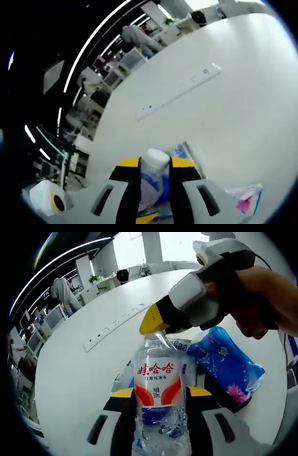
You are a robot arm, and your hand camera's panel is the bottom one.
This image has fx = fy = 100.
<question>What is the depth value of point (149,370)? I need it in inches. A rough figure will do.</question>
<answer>Around 4 in</answer>
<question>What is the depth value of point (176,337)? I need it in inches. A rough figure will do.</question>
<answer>Around 9 in</answer>
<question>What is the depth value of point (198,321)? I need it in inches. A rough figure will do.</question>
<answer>Around 3 in</answer>
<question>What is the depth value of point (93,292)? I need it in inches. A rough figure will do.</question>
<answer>Around 80 in</answer>
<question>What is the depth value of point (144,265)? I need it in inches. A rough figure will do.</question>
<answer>Around 87 in</answer>
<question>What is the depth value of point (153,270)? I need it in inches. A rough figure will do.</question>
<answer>Around 41 in</answer>
